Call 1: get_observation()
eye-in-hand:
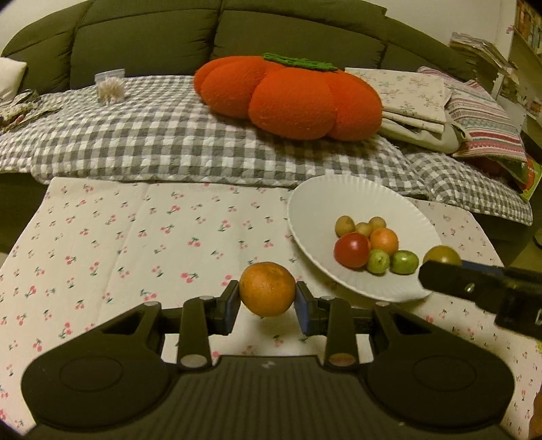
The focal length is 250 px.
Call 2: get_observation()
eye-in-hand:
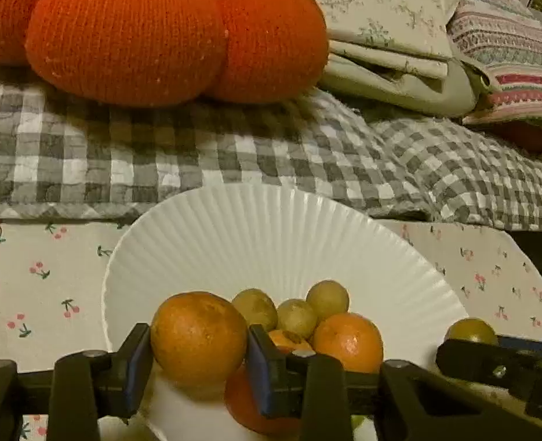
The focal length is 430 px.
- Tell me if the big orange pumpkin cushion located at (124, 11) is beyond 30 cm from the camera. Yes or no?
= No
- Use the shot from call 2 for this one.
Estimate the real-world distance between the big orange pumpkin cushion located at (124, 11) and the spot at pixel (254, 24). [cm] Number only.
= 9.3
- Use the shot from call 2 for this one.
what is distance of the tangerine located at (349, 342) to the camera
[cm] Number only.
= 20.6
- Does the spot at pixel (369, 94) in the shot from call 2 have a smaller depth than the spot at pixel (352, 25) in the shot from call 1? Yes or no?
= Yes
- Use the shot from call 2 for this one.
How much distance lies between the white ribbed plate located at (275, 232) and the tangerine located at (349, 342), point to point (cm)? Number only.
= 9.6
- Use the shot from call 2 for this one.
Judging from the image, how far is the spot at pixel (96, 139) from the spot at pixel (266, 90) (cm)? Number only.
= 12.8
